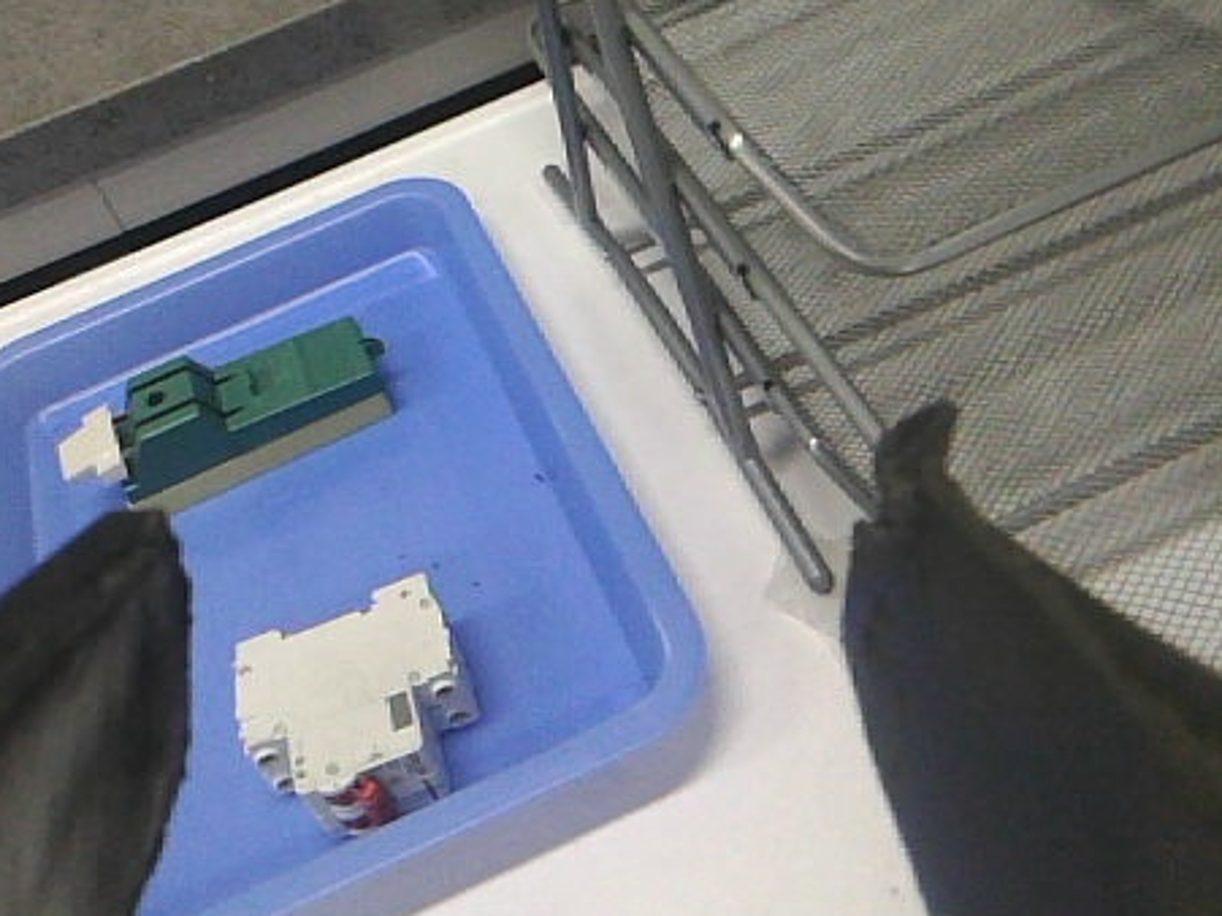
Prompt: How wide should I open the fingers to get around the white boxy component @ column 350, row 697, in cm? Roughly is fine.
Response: roughly 8 cm

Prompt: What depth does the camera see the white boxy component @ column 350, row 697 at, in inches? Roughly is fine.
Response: I'd say 17 in.

